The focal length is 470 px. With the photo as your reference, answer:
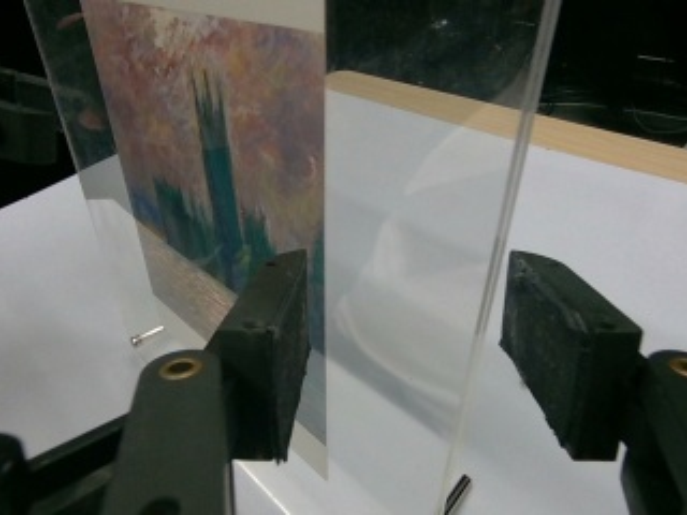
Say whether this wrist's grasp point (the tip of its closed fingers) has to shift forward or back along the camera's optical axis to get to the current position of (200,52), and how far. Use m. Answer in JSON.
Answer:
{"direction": "forward", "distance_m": 0.039}

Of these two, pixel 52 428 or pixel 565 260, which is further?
pixel 565 260

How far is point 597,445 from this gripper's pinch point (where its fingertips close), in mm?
53

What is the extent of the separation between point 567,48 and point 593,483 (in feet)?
7.181

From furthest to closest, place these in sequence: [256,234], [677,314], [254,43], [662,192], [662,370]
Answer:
1. [662,192]
2. [677,314]
3. [256,234]
4. [254,43]
5. [662,370]

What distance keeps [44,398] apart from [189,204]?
0.210 m

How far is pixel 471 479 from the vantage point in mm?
229

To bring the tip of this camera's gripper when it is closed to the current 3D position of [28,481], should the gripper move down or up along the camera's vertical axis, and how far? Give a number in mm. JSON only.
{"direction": "down", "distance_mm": 22}

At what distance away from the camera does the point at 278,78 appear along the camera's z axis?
0.427 ft

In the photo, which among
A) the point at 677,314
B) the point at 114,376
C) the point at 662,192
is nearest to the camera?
the point at 677,314

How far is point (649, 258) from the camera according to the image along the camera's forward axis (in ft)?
1.043

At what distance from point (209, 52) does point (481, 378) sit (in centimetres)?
22.2

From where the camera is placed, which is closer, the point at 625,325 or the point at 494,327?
the point at 625,325

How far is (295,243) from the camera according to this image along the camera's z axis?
151 mm

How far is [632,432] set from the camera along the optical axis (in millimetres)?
69

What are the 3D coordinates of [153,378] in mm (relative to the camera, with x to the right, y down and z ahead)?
(-26, 17, 66)

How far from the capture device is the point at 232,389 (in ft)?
0.231

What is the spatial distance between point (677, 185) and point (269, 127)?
37.7 cm

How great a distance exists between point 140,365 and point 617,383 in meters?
0.312

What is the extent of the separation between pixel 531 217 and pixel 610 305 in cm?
32.2

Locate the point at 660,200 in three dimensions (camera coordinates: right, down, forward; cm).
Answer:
(25.5, -4.6, 36.1)

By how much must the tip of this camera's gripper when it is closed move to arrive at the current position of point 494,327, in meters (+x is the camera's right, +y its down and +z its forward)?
(0.084, 0.039, 0.187)

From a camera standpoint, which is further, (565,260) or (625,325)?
(565,260)

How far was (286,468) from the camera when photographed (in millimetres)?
250

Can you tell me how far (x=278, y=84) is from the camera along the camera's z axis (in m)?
0.131

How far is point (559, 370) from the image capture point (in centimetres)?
7.5

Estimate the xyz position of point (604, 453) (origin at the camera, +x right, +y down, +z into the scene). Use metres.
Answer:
(0.042, 0.032, 0.073)
